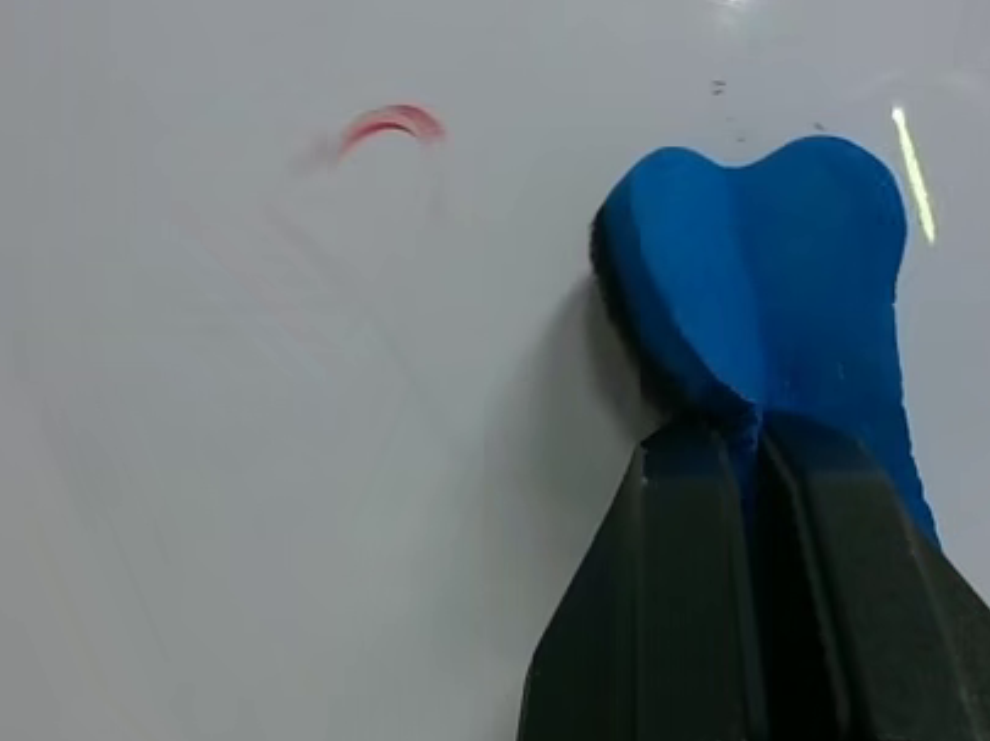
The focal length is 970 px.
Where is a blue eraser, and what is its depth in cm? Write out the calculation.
Position in the image: (751, 270)
Endpoints: (641, 358), (894, 334)
Apparent span = √((894 - 641)² + (358 - 334)²) = 254 px
True span ≈ 2.8 cm
Distance = focal length · true span / apparent span = 970 · 2.8 / 254 = 10.7 cm
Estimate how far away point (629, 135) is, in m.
0.125
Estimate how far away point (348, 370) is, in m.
0.114
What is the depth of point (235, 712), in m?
0.103
